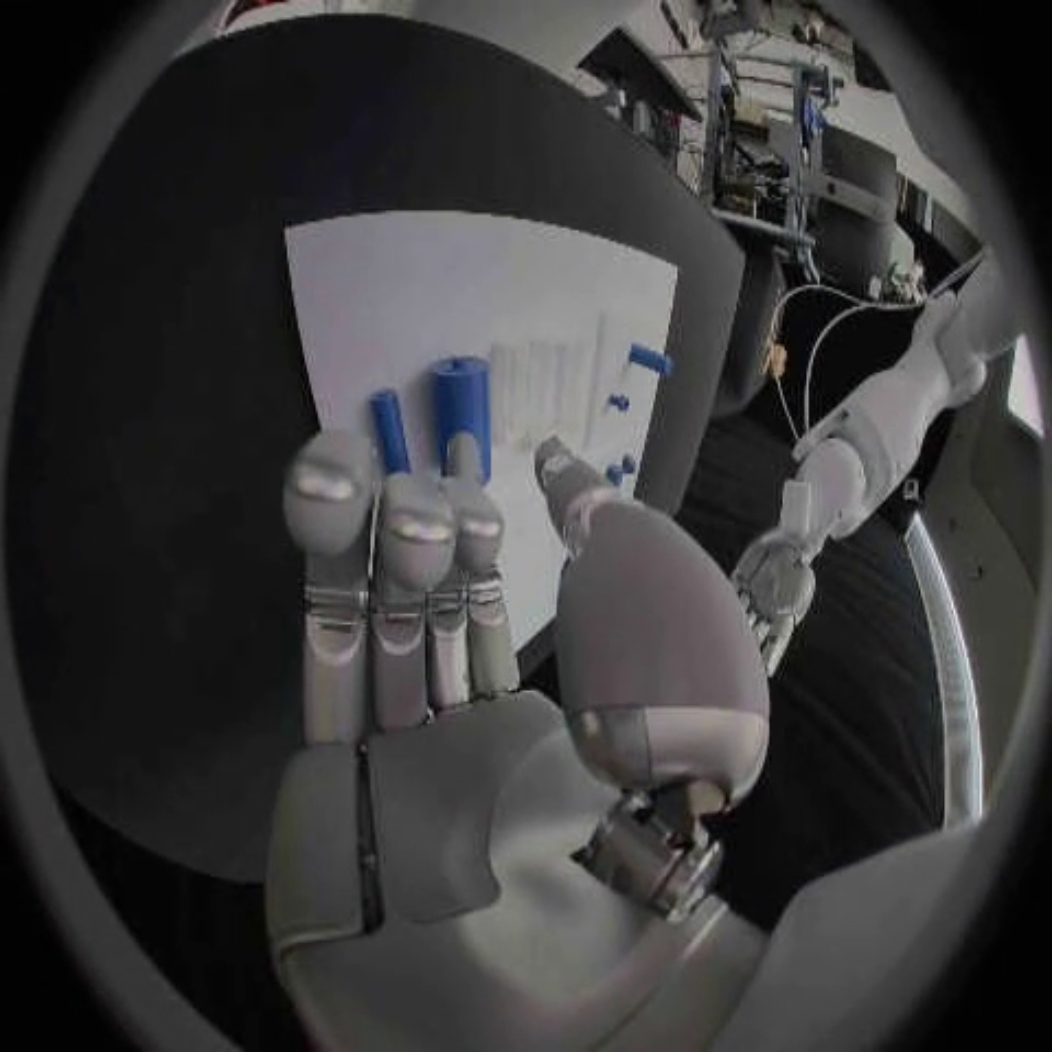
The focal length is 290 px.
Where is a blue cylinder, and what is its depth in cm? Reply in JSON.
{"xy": [461, 384], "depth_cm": 14.1}
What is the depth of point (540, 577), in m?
0.338
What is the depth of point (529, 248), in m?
0.154
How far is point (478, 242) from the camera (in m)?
0.134
